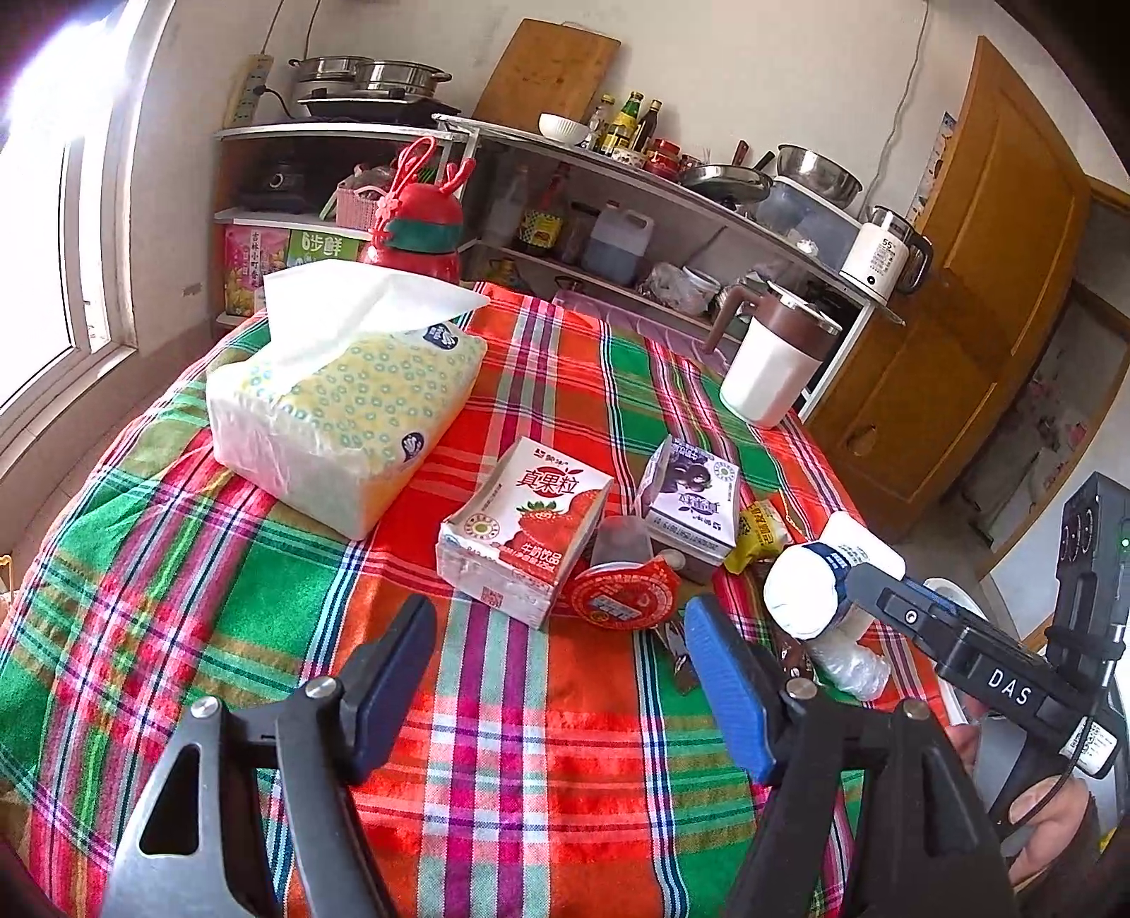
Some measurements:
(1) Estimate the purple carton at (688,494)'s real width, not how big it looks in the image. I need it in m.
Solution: 0.056 m
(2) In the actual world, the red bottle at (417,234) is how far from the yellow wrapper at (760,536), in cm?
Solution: 28.1 cm
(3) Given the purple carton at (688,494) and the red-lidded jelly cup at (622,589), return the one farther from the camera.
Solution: the purple carton
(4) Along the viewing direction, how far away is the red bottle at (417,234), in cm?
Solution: 23.2 cm
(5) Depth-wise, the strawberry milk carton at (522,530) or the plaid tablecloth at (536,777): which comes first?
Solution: the plaid tablecloth
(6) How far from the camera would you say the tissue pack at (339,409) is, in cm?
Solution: 16.2 cm
